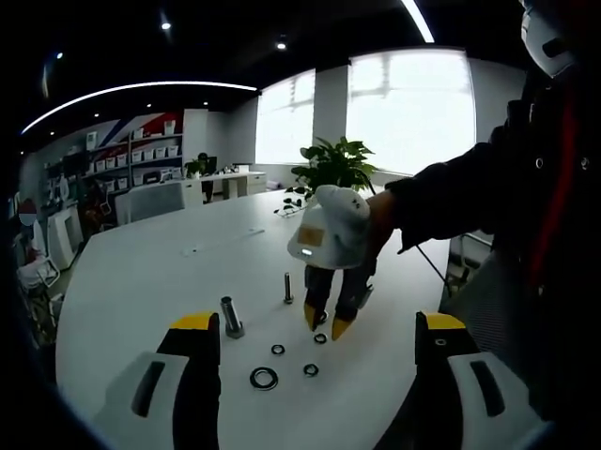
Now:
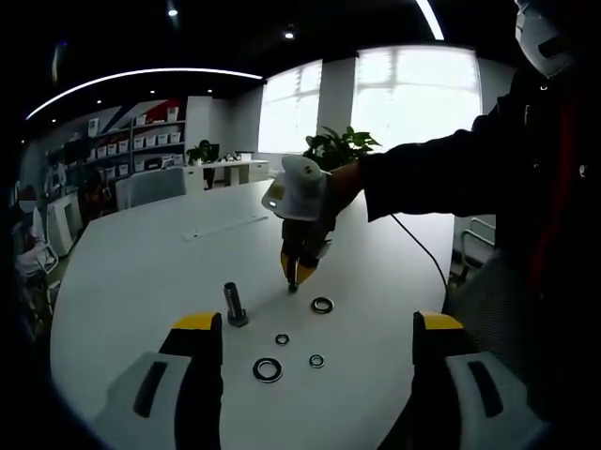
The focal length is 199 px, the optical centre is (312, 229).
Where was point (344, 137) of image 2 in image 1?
[337, 147]
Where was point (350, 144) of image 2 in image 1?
[345, 154]
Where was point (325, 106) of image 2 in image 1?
[319, 116]
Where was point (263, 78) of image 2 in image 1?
[257, 89]
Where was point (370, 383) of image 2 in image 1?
[363, 391]
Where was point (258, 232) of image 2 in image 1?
[255, 247]
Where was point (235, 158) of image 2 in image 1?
[232, 171]
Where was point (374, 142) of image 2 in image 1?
[367, 151]
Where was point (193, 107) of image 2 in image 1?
[190, 120]
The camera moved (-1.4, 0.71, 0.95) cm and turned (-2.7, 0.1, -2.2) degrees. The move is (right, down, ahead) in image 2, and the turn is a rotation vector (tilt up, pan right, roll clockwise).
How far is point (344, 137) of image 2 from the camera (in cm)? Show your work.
In image 1: (337, 147)
Lens distortion: too large to triangulate
Depth by eye ≈ 86.0 cm
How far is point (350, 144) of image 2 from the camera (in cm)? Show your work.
In image 1: (345, 154)
Lens distortion: too large to triangulate
Depth by eye ≈ 87.6 cm
